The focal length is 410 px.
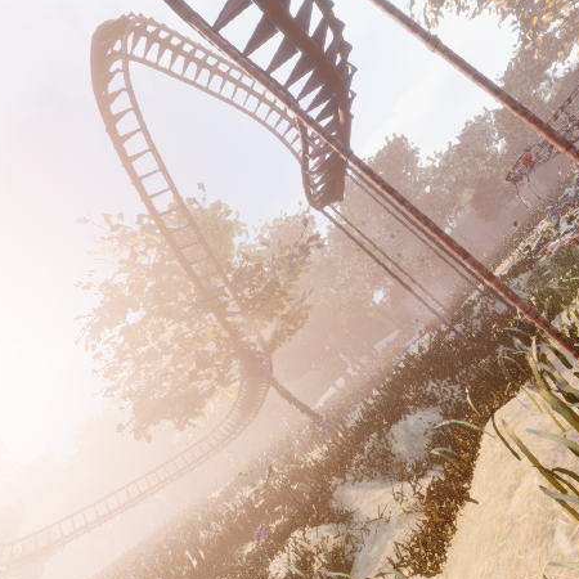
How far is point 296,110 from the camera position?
24.2 ft

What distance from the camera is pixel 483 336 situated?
1697cm

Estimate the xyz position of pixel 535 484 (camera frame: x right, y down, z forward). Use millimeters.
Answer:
(2842, 2250, 4333)

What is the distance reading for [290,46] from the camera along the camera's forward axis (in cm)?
939

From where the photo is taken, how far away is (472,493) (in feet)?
22.6

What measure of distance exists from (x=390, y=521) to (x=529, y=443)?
461cm

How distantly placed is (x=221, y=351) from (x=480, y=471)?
64.5ft

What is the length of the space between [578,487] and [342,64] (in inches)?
451

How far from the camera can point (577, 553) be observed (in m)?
3.13

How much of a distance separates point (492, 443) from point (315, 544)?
4.84 meters

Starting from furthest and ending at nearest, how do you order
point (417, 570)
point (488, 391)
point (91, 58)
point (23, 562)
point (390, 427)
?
point (23, 562)
point (91, 58)
point (390, 427)
point (488, 391)
point (417, 570)

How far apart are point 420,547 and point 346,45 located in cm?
1224

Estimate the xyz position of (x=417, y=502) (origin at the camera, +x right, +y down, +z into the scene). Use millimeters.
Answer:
(2969, 4934, 8934)

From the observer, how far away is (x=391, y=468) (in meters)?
11.7

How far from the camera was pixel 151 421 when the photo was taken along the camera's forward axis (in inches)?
983

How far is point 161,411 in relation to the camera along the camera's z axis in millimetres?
24378

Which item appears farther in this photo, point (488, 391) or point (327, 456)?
point (327, 456)

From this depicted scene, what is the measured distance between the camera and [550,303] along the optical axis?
494 inches

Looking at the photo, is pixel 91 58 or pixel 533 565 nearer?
pixel 533 565

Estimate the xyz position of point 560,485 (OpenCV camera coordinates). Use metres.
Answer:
(2.73, 1.98, 3.75)

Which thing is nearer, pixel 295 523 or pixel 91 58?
pixel 295 523

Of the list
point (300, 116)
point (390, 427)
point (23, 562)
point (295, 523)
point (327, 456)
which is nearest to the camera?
point (300, 116)

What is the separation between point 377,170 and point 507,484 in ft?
252
